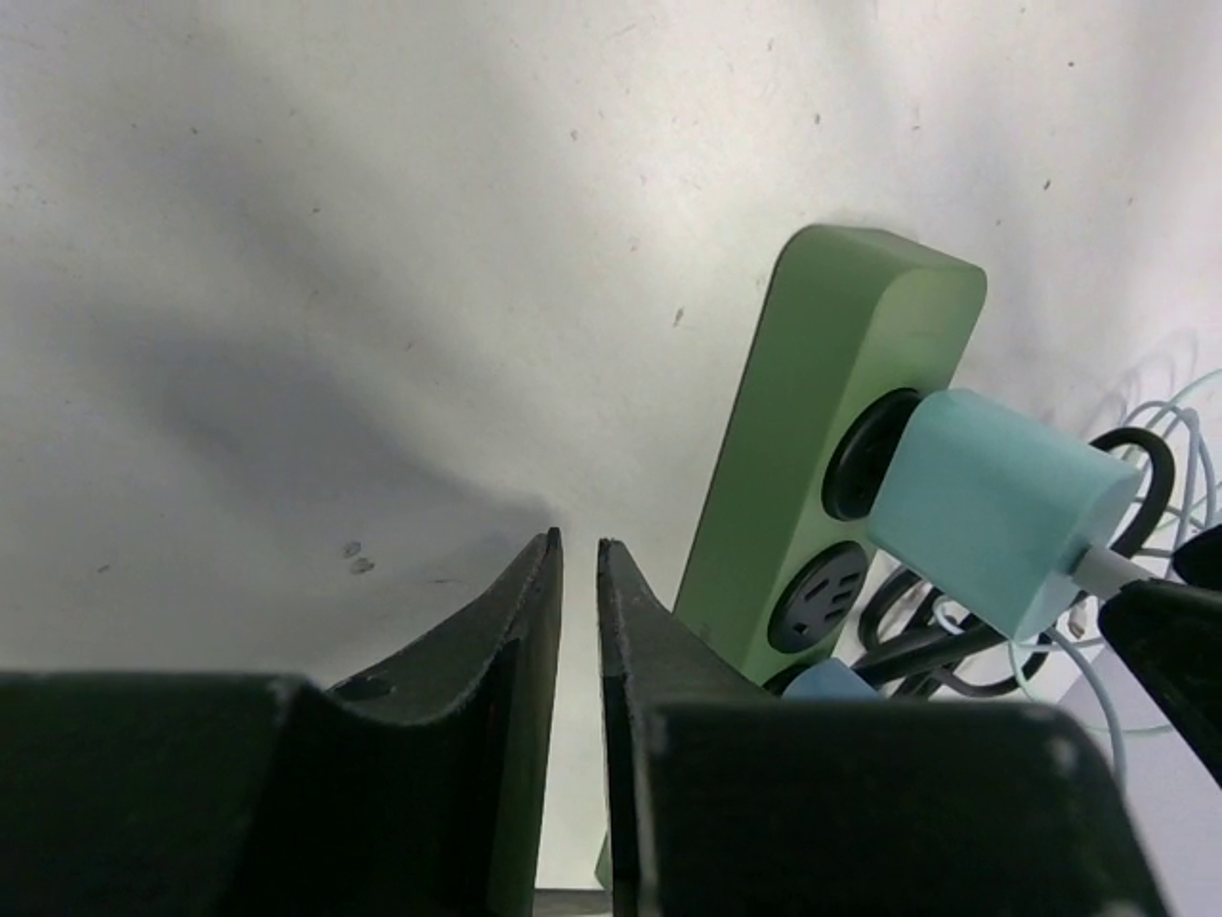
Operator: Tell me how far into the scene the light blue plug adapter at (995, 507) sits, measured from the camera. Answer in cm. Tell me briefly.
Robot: 15.8cm.
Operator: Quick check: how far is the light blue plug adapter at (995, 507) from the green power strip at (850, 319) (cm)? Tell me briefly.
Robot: 5.1cm or so.
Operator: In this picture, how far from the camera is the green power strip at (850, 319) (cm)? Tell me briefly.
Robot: Estimated at 16.0cm.
